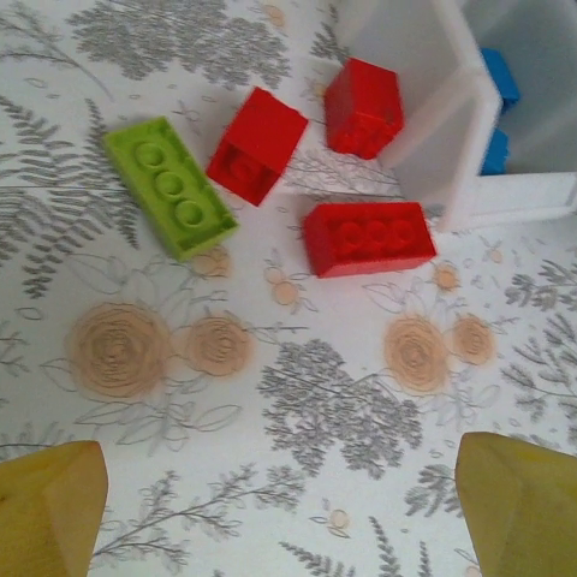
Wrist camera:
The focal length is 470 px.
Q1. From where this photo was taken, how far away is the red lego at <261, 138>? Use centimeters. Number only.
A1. 21.1

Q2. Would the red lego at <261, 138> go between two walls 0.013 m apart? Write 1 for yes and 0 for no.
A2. 0

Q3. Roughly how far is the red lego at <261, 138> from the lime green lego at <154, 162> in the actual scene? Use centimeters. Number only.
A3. 5.0

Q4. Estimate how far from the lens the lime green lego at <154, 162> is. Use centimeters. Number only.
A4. 21.1

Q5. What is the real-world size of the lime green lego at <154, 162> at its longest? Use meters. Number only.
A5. 0.065

